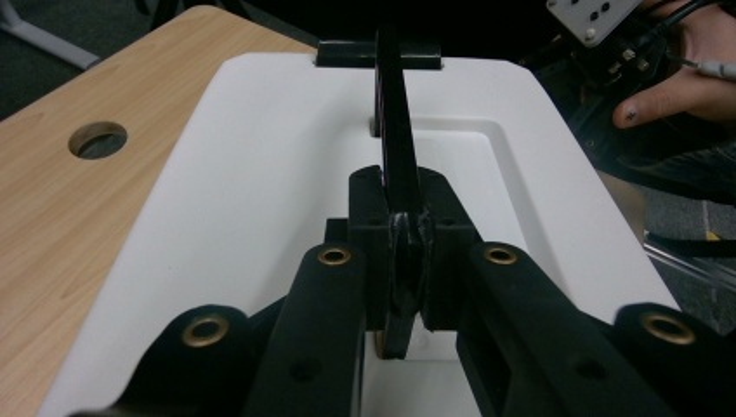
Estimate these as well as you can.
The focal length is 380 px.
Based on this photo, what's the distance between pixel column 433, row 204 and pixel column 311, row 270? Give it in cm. 3.7 centimeters
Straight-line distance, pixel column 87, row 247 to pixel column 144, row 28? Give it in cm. 150.8 centimeters
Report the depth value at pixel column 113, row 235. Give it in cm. 30.3 centimeters
